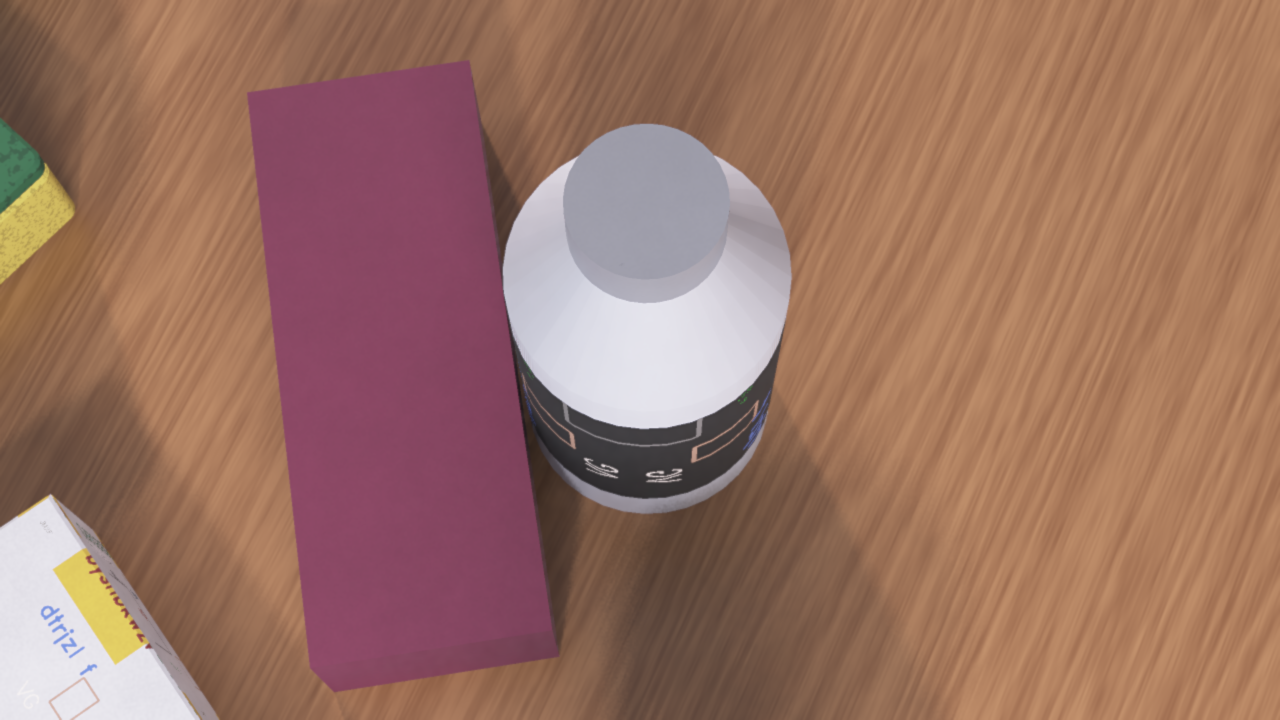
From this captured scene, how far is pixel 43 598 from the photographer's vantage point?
1.434ft

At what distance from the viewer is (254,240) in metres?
0.50

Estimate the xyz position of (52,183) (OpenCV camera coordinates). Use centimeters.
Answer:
(-13.8, -4.1, 48.4)

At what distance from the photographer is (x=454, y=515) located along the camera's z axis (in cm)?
44.6

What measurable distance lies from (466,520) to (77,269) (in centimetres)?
12.6

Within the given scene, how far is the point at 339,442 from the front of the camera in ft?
1.48

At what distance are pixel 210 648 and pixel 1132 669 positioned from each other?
0.689ft

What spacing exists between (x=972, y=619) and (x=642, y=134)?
0.16 meters

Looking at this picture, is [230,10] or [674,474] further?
[230,10]

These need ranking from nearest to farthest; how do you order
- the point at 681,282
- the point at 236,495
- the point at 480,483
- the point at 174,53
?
the point at 681,282
the point at 480,483
the point at 236,495
the point at 174,53

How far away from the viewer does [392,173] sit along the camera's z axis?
47.0cm

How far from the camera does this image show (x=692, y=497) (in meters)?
0.47

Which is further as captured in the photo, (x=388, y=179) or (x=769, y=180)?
(x=769, y=180)

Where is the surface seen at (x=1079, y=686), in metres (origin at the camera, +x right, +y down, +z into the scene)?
(0.100, 0.074, 0.469)

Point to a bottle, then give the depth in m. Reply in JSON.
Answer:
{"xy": [647, 318], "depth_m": 0.384}

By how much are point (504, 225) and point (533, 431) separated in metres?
0.05

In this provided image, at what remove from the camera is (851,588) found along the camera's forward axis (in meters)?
0.48

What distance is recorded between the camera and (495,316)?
0.46m
